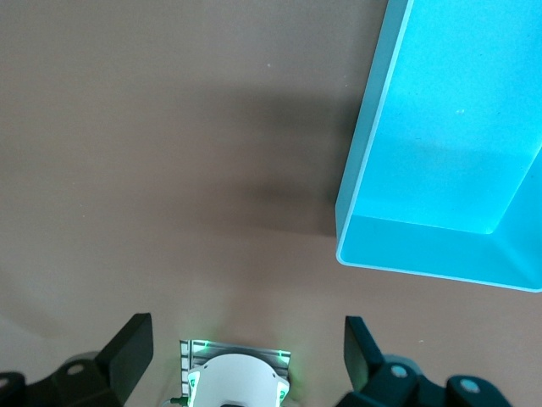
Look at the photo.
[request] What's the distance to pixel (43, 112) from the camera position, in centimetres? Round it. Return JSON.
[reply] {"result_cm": 39}
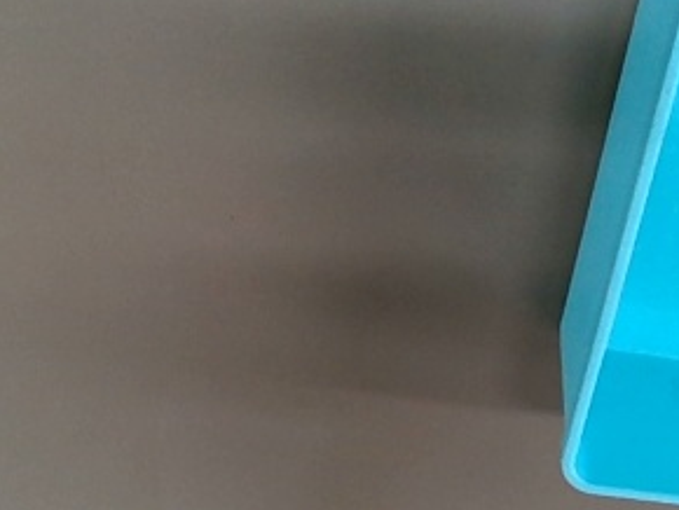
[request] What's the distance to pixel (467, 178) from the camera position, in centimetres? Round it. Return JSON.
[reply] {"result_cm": 40}
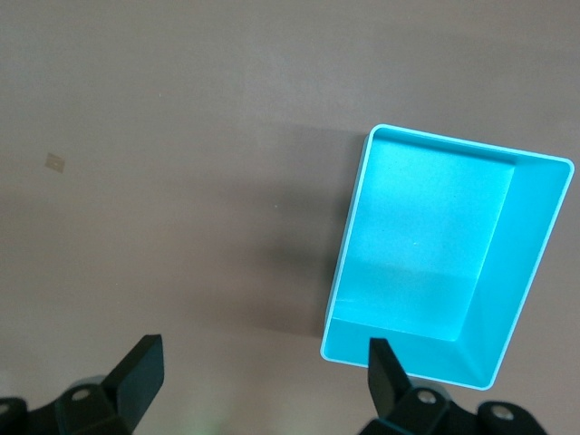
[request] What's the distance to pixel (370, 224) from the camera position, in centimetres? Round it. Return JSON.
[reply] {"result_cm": 54}
